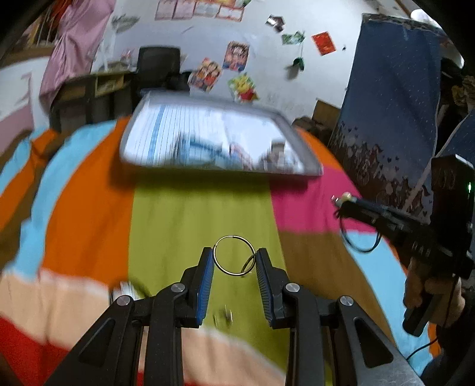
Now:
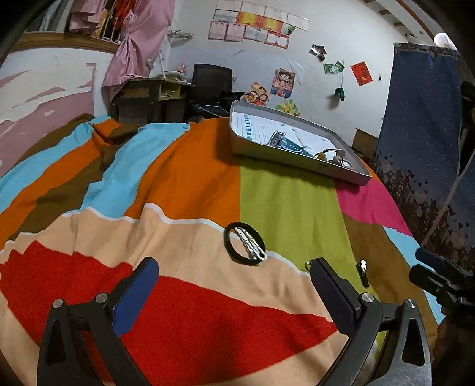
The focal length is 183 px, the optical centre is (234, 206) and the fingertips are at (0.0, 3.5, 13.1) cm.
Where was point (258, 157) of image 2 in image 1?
[160, 173]
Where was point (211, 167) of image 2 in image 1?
[102, 200]
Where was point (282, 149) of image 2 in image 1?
[180, 166]
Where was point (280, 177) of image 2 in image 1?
[187, 196]
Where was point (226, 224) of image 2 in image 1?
[112, 279]
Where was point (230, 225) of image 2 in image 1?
[113, 281]
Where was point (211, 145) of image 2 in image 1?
[107, 168]
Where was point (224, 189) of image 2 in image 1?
[113, 230]
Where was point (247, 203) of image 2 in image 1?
[139, 245]
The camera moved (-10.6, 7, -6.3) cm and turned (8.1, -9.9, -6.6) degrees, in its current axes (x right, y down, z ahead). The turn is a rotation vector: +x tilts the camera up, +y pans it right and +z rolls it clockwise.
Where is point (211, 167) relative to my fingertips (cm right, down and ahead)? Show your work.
Same point in image 1: (102, 200)
Lens distortion: too large to triangulate
Estimated depth ≈ 29.9 cm
Right of the camera ≈ -3.8 cm
Down from the camera ≈ -6.6 cm
Offset = (right, down, depth) - fingertips = (-3.8, -6.6, 29.9) - (0.0, 3.5, 13.1) = (-3.8, -10.1, 16.8) cm
Is that point where the fingertips would close? no
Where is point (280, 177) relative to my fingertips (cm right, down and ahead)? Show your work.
Same point in image 1: (187, 196)
Lens distortion: small
Corrected for the turn = (187, 196) rotated by (-8.1, 9.9, 6.6) degrees = (219, 218)
Shift in x = 219 - 280 = -61 px
Pixels from centre = 219 - 234 = -15 px
Depth = (focal length × move right - pixels from centre × move ahead) / shift = (183 × (-10.6) - (-15) × (-6.3)) / (-61) = (-1939.8 - 94.5) / (-61) = -2034.3 / (-61) = 33.3 cm
Right of the camera ≈ 8.5 cm
Down from the camera ≈ -5.6 cm
Offset = (right, down, depth) - fingertips = (8.5, -5.6, 33.3) - (0.0, 3.5, 13.1) = (8.5, -9.1, 20.2) cm
Is that point where the fingertips would close? no
